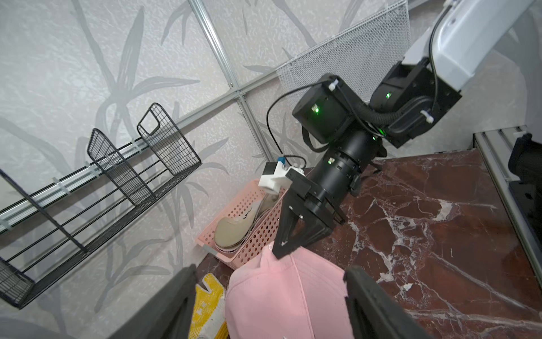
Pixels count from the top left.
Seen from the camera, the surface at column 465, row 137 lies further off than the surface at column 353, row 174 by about 30.7 cm.
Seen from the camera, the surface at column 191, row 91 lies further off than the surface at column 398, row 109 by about 48.3 cm.
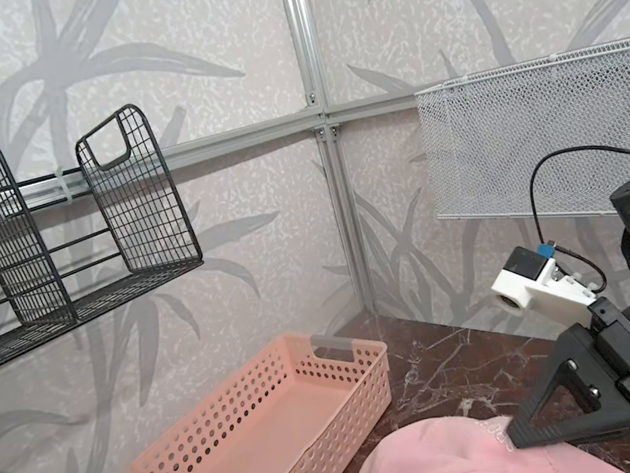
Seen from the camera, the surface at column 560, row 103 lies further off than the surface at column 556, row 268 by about 24.4 cm.
